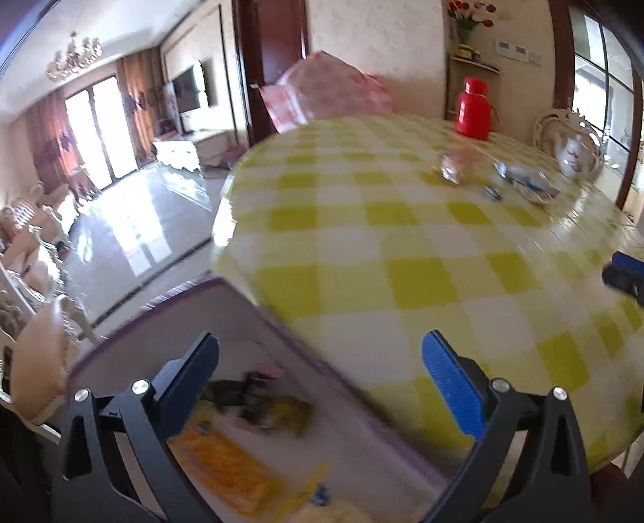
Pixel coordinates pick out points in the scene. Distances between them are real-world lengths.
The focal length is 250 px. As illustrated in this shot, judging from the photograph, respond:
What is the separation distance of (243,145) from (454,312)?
3.06 m

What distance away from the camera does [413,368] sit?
14.9cm

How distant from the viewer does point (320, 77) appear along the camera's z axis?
3.505 feet

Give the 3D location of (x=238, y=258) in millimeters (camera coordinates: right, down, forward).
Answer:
(-87, -7, 251)

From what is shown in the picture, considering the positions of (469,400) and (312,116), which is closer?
(469,400)

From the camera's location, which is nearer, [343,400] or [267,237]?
[343,400]

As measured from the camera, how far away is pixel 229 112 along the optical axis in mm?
2429

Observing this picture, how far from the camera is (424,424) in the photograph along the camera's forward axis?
4.70 inches

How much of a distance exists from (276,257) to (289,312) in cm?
6.7

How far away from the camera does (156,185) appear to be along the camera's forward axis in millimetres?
2817

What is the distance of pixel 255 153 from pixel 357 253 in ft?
1.41

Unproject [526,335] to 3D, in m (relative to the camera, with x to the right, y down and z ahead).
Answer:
(0.174, 0.060, 0.151)

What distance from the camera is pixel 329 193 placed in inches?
13.28

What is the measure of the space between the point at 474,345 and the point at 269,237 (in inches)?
8.85

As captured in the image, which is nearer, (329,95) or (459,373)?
(459,373)

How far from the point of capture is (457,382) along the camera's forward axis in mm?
73

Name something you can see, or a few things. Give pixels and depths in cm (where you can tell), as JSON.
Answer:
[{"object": "white teapot", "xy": [576, 155]}, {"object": "orange packet", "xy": [228, 463], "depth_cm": 16.7}, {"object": "glossy floor", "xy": [133, 225], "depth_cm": 203.9}, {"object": "red thermos", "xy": [475, 109], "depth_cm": 61.9}, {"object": "pink-covered chair", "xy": [322, 93], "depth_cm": 109.7}]

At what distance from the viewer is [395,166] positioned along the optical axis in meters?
0.42
